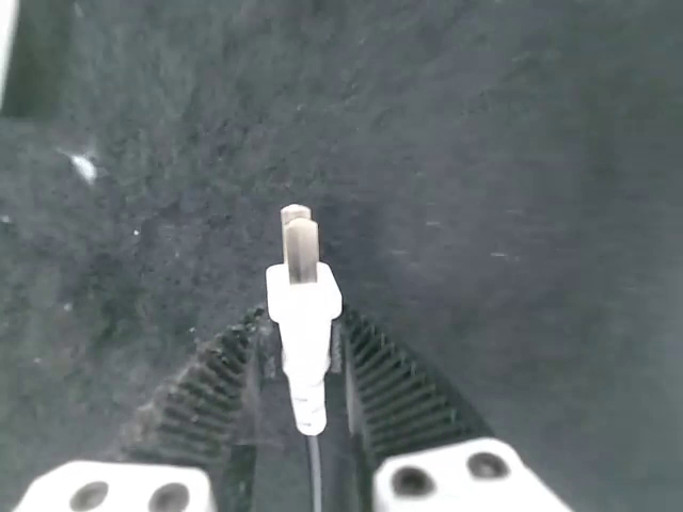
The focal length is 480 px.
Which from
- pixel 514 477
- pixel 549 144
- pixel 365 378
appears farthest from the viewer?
pixel 549 144

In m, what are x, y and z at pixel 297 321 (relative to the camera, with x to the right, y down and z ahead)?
(-0.009, 0.017, 0.116)

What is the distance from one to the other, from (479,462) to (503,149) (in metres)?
0.08

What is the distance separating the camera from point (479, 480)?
2.91 inches

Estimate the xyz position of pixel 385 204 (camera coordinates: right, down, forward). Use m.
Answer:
(0.013, -0.011, 0.122)

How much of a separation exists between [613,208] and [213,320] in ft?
0.36

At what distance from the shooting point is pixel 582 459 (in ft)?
0.51

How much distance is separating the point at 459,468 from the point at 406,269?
0.06 metres

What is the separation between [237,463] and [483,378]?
3.25 inches

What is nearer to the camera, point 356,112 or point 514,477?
point 514,477

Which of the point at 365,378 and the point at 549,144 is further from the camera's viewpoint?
the point at 549,144

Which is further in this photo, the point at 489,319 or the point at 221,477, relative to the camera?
the point at 489,319

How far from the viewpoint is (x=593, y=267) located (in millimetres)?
136

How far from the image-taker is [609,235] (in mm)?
133

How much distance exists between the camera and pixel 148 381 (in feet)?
0.42

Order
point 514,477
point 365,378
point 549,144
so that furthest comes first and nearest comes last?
point 549,144, point 365,378, point 514,477

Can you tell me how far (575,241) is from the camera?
13.3 cm

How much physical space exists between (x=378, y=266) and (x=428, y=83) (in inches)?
1.83

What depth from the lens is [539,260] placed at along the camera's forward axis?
0.13 meters

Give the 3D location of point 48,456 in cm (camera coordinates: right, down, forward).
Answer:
(-7.8, 5.6, 13.2)

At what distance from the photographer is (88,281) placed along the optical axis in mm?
119

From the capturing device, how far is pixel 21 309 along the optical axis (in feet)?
0.39

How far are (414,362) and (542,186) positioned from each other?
0.06 meters
